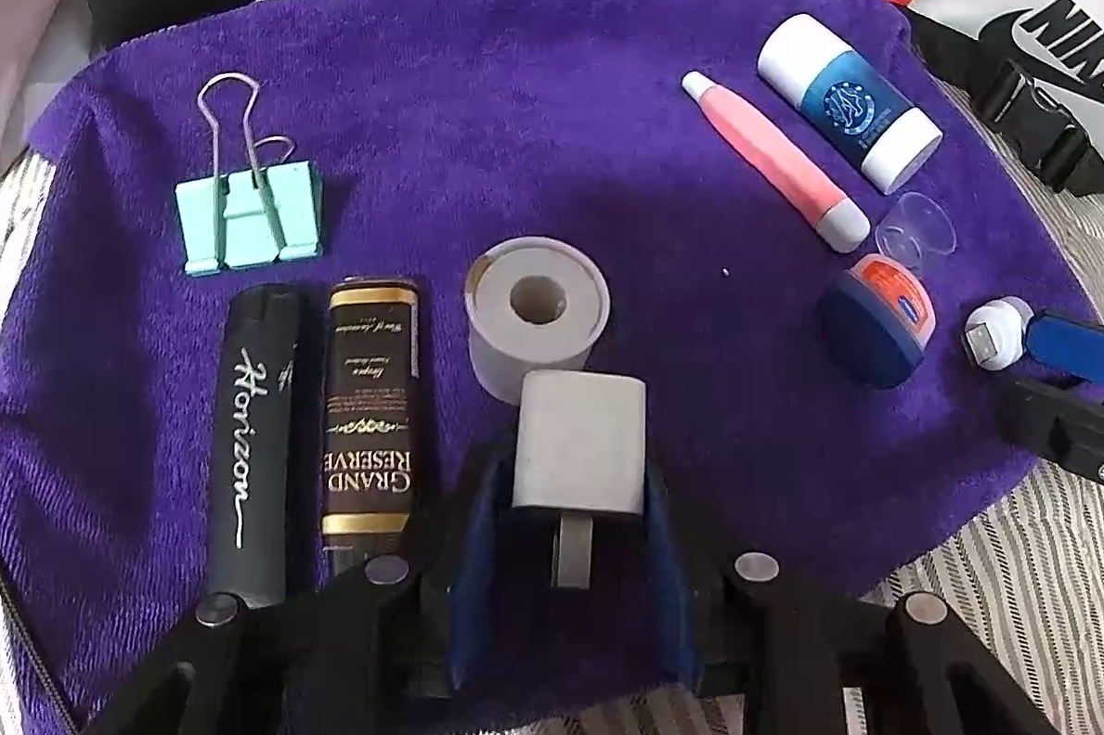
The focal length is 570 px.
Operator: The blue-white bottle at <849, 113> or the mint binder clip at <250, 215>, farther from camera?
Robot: That's the blue-white bottle.
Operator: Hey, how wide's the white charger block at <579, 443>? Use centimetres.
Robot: Best guess: 2.5 centimetres.
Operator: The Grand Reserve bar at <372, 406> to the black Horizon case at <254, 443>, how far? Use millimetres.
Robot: About 29 millimetres apart.
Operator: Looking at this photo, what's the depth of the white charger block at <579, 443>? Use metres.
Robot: It's about 0.107 metres away.
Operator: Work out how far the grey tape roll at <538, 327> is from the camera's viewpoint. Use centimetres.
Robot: It's roughly 11.5 centimetres from the lens.
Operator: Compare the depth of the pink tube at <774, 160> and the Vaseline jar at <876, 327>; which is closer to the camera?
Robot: The Vaseline jar is in front.
